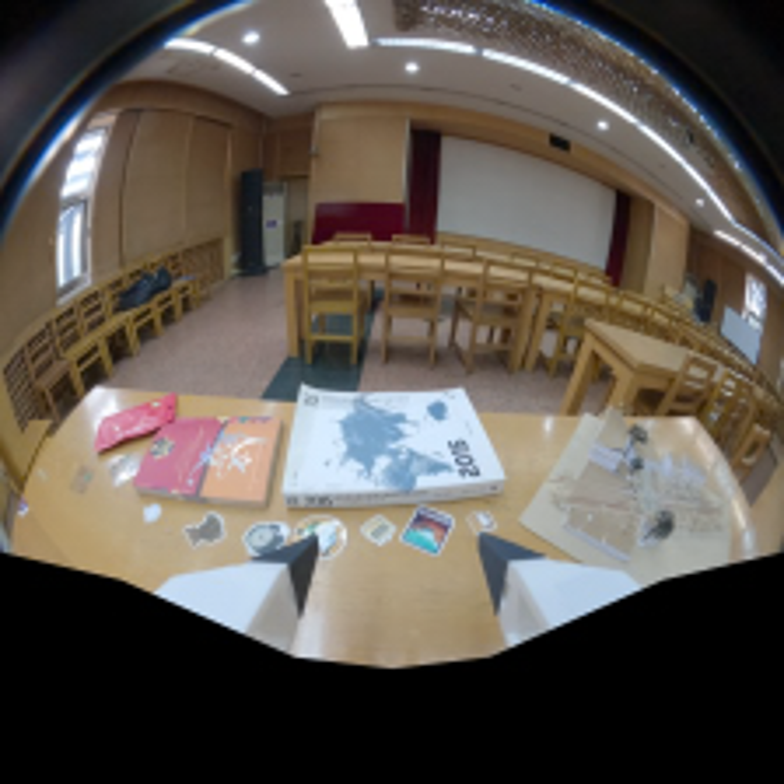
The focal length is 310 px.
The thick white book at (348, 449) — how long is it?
I'd put the thick white book at (348, 449) at 11.3 inches.

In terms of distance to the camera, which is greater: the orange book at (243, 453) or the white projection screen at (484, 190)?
The white projection screen is further away.

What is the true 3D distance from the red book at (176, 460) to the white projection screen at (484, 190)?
That's roughly 263.7 inches.

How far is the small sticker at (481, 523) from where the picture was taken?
Looks like 13.8 inches.

